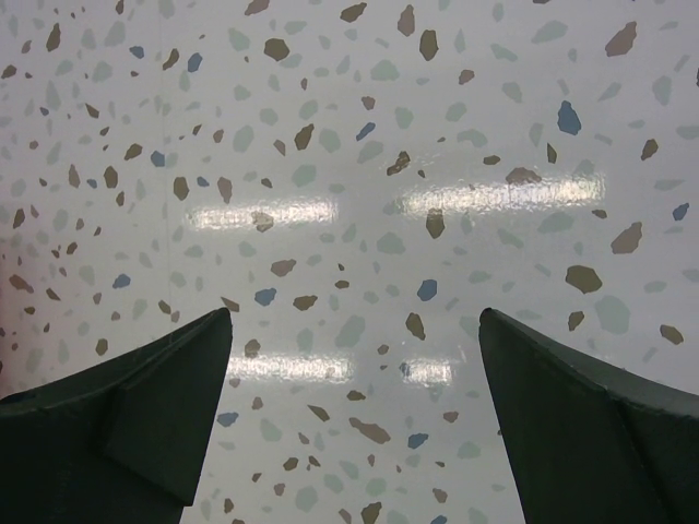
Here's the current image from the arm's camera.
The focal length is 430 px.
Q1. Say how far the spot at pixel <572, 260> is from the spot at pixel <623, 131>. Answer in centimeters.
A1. 8 cm

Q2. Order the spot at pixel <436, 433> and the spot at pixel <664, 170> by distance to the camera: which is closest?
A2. the spot at pixel <664, 170>

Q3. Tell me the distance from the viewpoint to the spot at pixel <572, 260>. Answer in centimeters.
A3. 27 cm

